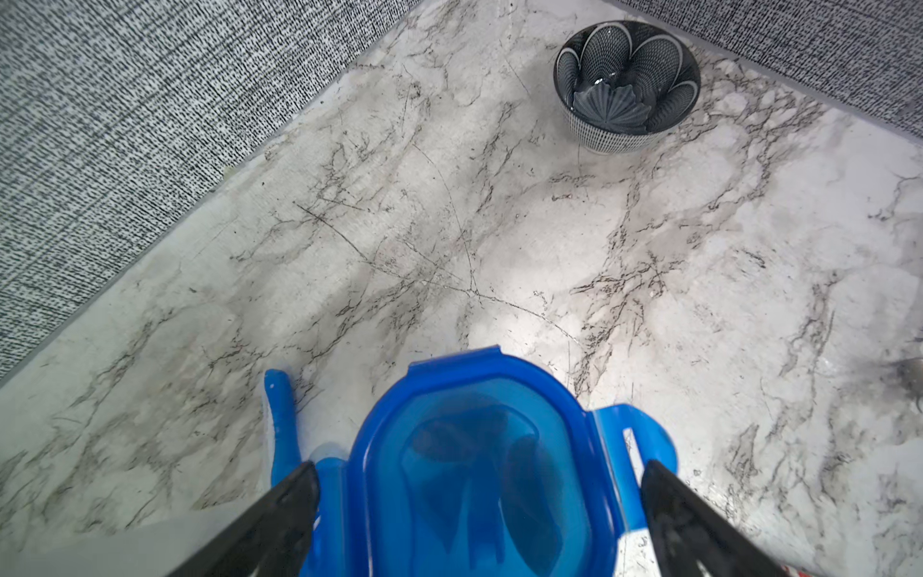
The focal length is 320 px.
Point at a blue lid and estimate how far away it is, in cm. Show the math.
Location: (492, 515)
Edge pixels: (349, 462), (675, 462)
Apparent span = 675 - 349 = 326 px
Physical span ≈ 10.3 cm
Distance from the camera = focal length × physical span / apparent span = 320 × 10.3 / 326 = 10.1 cm
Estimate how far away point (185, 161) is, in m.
0.31
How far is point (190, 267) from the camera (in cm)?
29.2
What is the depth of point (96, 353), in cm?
27.3
